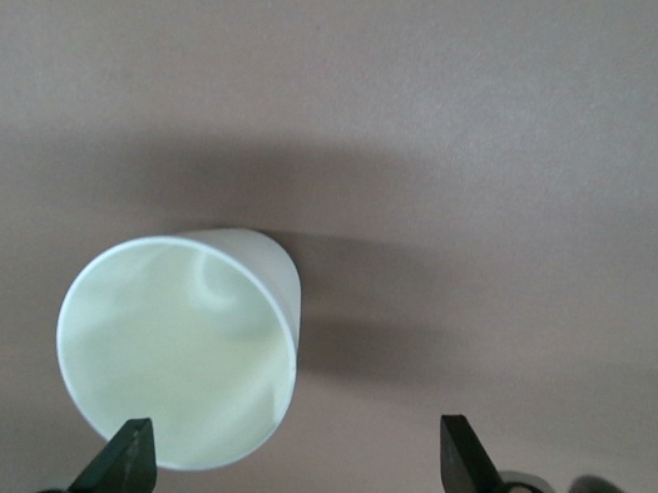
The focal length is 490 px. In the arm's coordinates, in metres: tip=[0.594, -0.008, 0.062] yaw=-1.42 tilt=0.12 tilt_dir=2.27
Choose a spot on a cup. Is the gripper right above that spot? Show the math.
Cup: at (181, 353)
Where the gripper would land: (318, 351)
Offset right in the picture: about -0.053 m
Offset up in the picture: about 0.010 m
Picture right, in the arm's axes = (cos(yaw), sin(yaw)) = (cos(-1.42), sin(-1.42)) = (0.150, -0.989)
Picture up, in the arm's axes = (-sin(yaw), cos(yaw)) = (0.989, 0.150)
Move = offset right * picture right + offset up * picture up = -0.053 * (0.150, -0.989) + 0.010 * (0.989, 0.150) = (0.002, 0.054) m
Goal = tip + move = (0.594, -0.008) + (0.002, 0.054) = (0.596, 0.046) m
Length of the move = sqrt(0.002^2 + 0.054^2) = 0.054 m
Lined up (within 0.02 m)? 0.054 >= 0.02, so no
